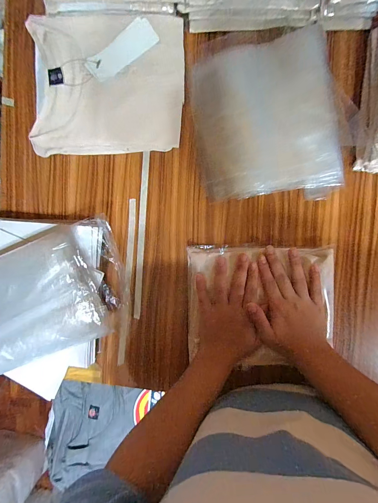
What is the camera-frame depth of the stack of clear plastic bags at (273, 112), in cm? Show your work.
Opposite edges: (312, 24), (312, 199)
True size parallel to the image plane ≈ 29.5 cm
Apparent size = 199 − 24 = 175 px
Focal length ≈ 260 px
Distance = focal length × true size / apparent size = 260 × 29.5 / 175 = 43.8 cm
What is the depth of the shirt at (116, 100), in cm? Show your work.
Opposite edges: (38, 98), (184, 97)
True size parallel to the image plane ≈ 24.9 cm
Apparent size = √((184 − 38)² + (98 − 97)²) = 146 px
Distance = focal length × true size / apparent size = 260 × 24.9 / 146 = 44.3 cm
